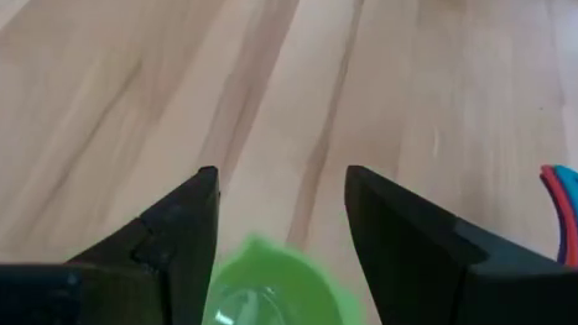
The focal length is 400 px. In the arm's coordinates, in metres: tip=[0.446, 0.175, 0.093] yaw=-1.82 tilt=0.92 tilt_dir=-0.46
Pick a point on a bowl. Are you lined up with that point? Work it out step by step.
Bowl: pixel (265, 291)
Spot straight below the gripper: (210, 253)
Error right in the image: about 0.026 m
Error up in the image: about -0.016 m
Image right, in the arm's axes = (cos(yaw), sin(yaw)) = (cos(-1.82), sin(-1.82)) = (-0.247, -0.969)
Image up, in the arm's axes = (-sin(yaw), cos(yaw)) = (0.969, -0.247)
Move = error right * image right + error up * image up = 0.026 * (-0.247, -0.969) + (-0.016) * (0.969, -0.247) = (-0.022, -0.021) m
New position = tip + move = (0.446, 0.175) + (-0.022, -0.021) = (0.424, 0.154) m
Length of the move = sqrt((-0.022)^2 + (-0.021)^2) = 0.030 m
Lined up (within 0.02 m)? 0.030 >= 0.02, so no
